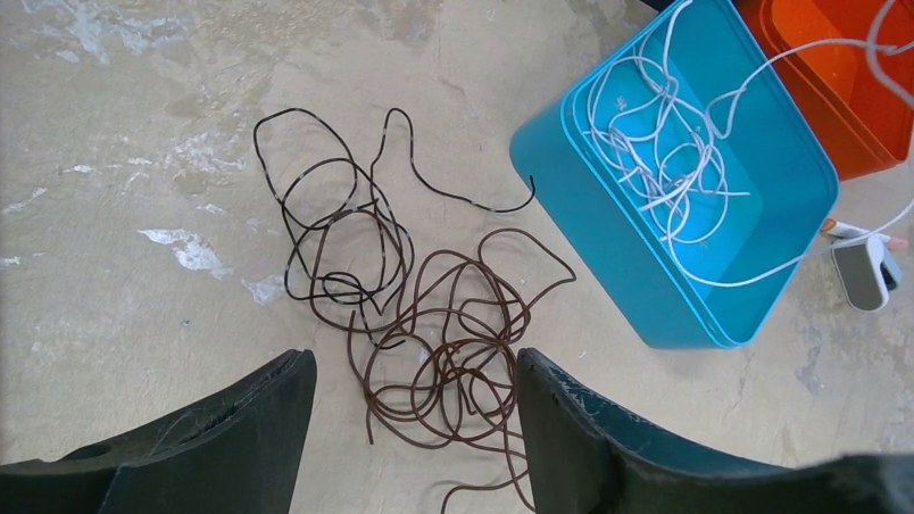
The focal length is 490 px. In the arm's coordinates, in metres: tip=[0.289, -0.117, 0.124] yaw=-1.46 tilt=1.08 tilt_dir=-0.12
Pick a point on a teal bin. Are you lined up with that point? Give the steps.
Teal bin: at (684, 315)
Going straight down, the gripper lands at: (335, 367)
Error right in the image: about 0.196 m
Error up in the image: about 0.031 m
Image right, in the arm's axes = (cos(yaw), sin(yaw)) = (cos(-1.46), sin(-1.46)) = (0.111, -0.994)
Image up, in the arm's axes = (-sin(yaw), cos(yaw)) = (0.994, 0.111)
Move = error right * image right + error up * image up = 0.196 * (0.111, -0.994) + 0.031 * (0.994, 0.111) = (0.053, -0.191) m
New position = tip + move = (0.289, -0.117) + (0.053, -0.191) = (0.342, -0.308) m
Distance to move = sqrt(0.053^2 + (-0.191)^2) = 0.198 m
Lined up (within 0.02 m)? 0.198 >= 0.02, so no
